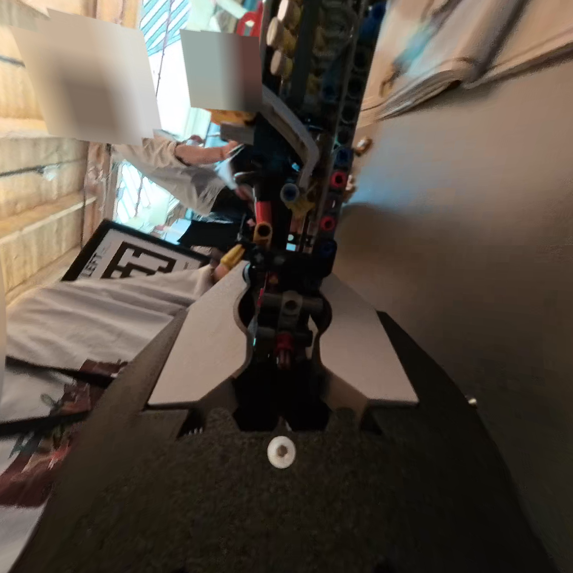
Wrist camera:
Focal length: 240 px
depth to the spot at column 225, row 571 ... 3.6 cm
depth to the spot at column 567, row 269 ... 9.4 cm
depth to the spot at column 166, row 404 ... 6.2 cm
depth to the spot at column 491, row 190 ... 13.1 cm
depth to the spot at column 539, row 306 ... 9.8 cm
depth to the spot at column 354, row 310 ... 9.4 cm
